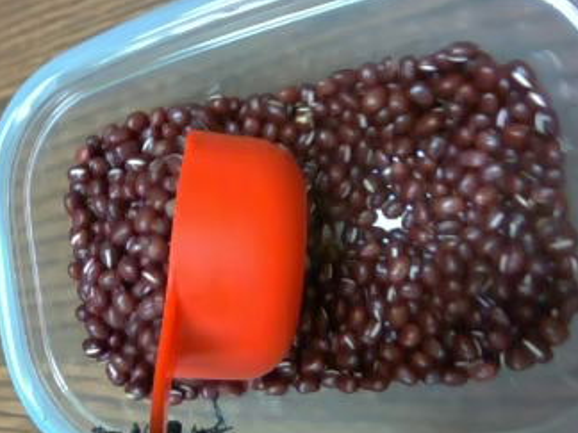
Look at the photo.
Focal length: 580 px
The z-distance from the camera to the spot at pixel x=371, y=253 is 17.2 cm.
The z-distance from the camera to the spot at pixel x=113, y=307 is 16.9 cm.
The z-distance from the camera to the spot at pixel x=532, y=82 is 15.5 cm.
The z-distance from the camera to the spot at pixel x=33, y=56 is 23.6 cm.
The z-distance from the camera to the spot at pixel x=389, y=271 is 17.0 cm.
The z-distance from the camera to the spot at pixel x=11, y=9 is 24.0 cm.
